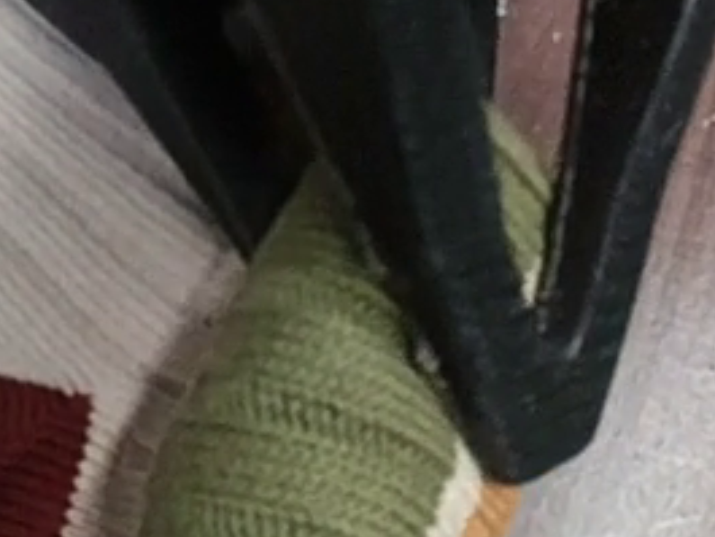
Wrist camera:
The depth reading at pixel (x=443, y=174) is 7.6 cm.
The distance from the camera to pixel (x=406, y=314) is 8.8 cm.
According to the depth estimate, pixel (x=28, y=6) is 15.4 cm from the camera.
